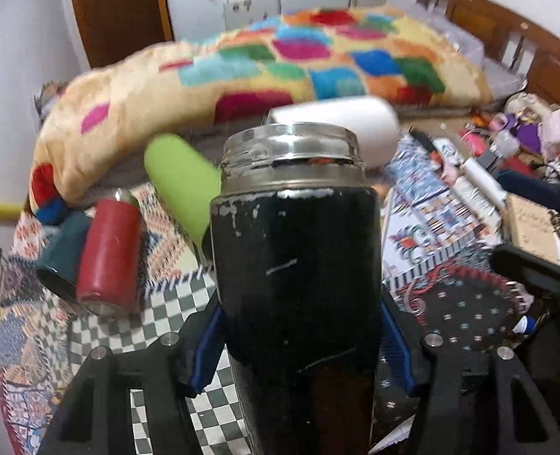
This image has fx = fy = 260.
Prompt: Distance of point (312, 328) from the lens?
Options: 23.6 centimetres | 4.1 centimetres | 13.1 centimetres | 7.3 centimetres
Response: 7.3 centimetres

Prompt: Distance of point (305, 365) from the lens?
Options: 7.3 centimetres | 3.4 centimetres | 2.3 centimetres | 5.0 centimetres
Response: 7.3 centimetres

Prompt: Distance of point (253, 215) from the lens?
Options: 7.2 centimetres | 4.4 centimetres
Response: 7.2 centimetres

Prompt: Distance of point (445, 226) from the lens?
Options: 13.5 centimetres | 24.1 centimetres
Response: 24.1 centimetres

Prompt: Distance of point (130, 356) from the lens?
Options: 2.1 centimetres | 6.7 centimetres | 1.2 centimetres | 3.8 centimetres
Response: 6.7 centimetres

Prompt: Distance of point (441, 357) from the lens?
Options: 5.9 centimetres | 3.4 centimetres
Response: 5.9 centimetres

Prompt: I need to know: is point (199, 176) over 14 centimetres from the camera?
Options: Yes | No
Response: Yes

